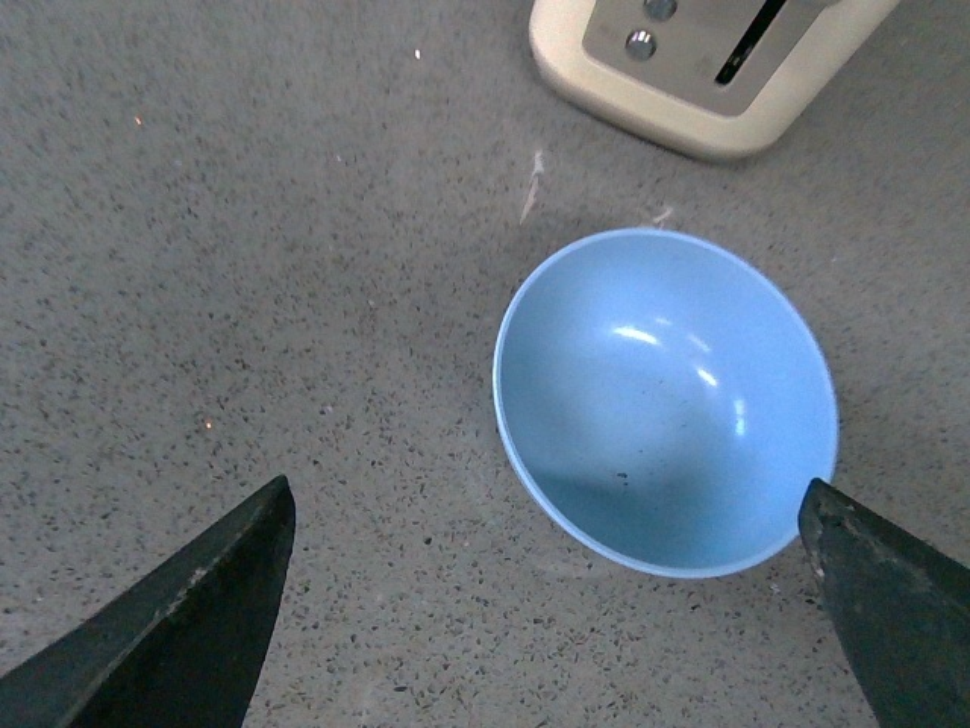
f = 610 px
Operator: Tell me the sideways offset of the blue bowl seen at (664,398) relative to the end effector. Use cm. Leave out the unit. Count right as positive.
Robot: +7.4
Operator: How far in the gripper's pointing direction does the blue bowl lie beyond the fingertips in cm? Leave out the unit.
Robot: 15.8
